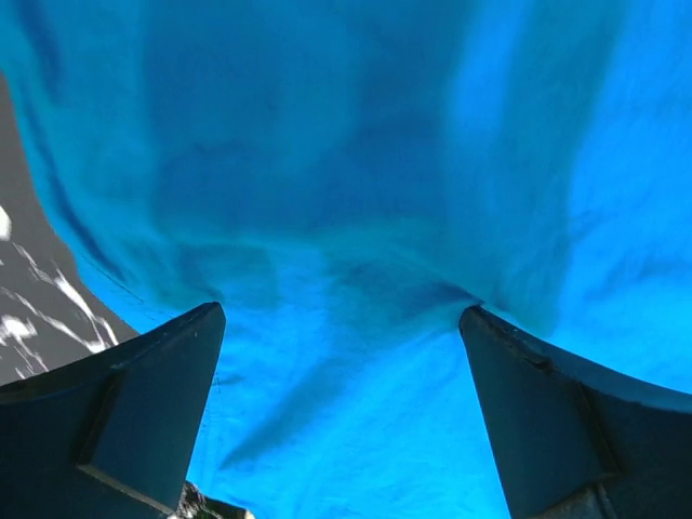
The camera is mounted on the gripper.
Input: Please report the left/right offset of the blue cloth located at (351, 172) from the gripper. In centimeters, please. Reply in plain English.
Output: The off-center distance of the blue cloth located at (351, 172) from the gripper centerline is 0.3 centimeters to the right.
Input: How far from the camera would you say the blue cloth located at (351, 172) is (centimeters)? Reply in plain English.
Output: From where the picture was taken, the blue cloth located at (351, 172) is about 11.7 centimeters away.
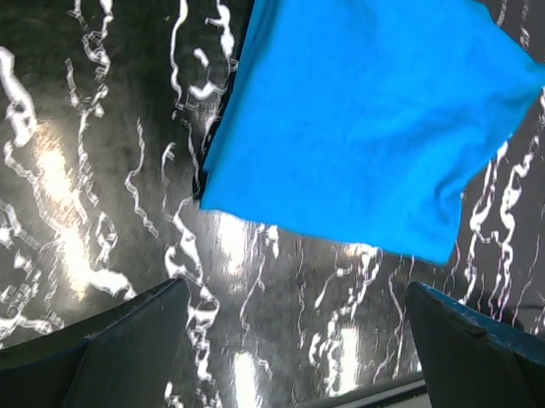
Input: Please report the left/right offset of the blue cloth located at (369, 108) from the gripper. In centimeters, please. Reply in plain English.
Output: The off-center distance of the blue cloth located at (369, 108) from the gripper centerline is 4.9 centimeters to the right.
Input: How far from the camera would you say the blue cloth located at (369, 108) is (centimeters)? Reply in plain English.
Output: From where the picture was taken, the blue cloth located at (369, 108) is about 27.4 centimeters away.
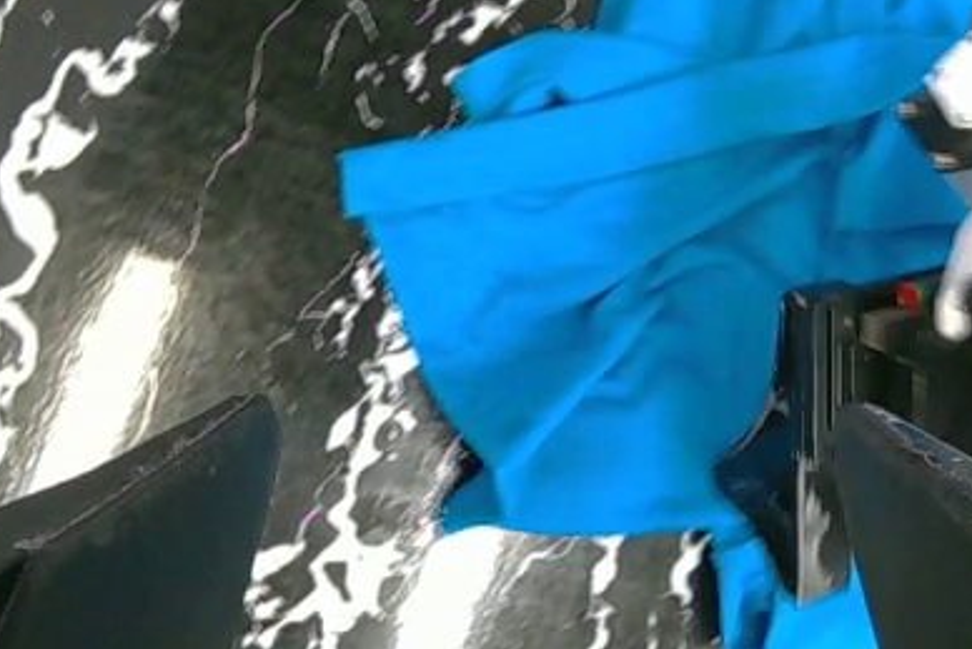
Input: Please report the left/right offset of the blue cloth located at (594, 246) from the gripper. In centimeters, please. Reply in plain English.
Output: The off-center distance of the blue cloth located at (594, 246) from the gripper centerline is 1.1 centimeters to the right.
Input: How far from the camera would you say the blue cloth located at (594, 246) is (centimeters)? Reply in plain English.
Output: From where the picture was taken, the blue cloth located at (594, 246) is about 36.2 centimeters away.
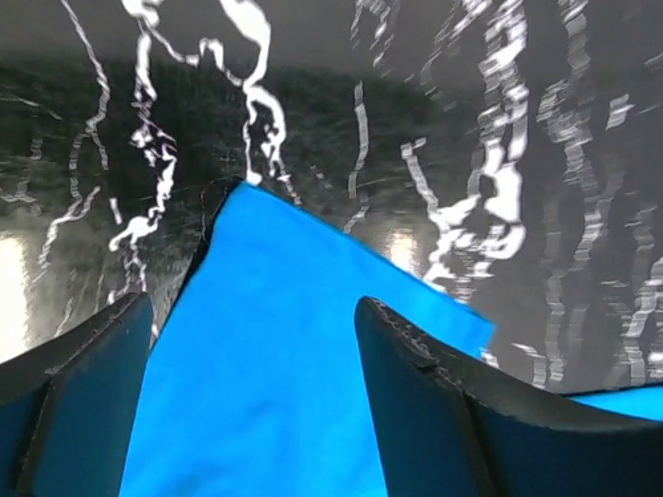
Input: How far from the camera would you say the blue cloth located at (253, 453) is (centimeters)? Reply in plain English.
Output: From where the picture was taken, the blue cloth located at (253, 453) is about 26.2 centimeters away.
